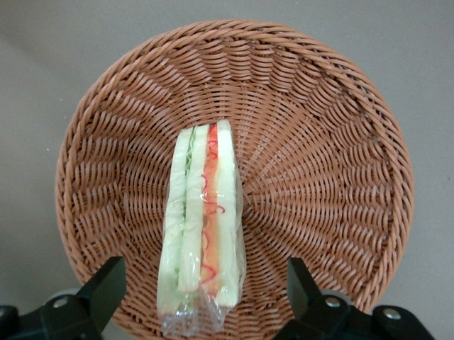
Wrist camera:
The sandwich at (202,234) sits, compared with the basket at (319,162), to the left in the photo.
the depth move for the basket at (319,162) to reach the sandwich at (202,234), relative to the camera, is closer
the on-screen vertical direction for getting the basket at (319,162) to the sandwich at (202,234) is down
